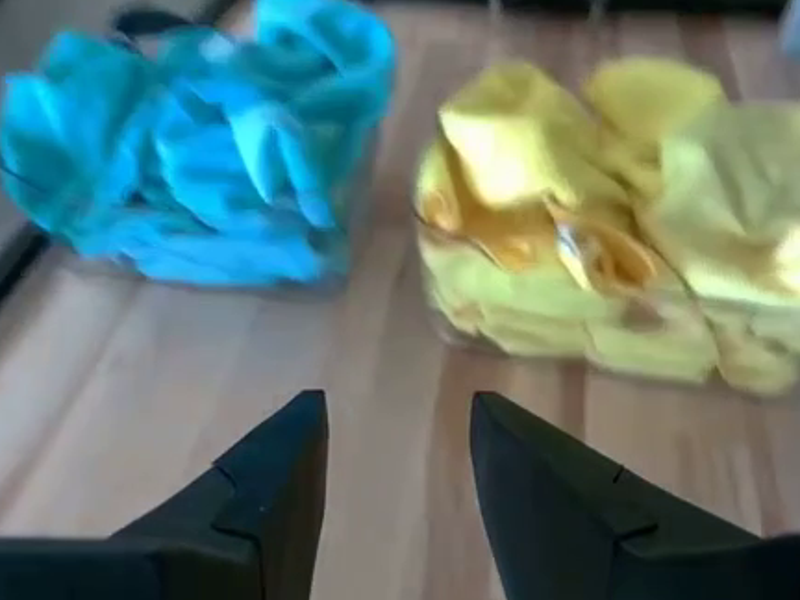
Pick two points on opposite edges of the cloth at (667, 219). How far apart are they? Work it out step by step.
Actual size ≈ 18.7 cm
Opposite edges: (642, 373), (692, 69)
Size in pixels = sqrt((692 - 642)^2 + (373 - 69)^2) = 308 px
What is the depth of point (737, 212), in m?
0.30
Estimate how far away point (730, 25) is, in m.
0.62
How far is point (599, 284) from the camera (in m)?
0.28
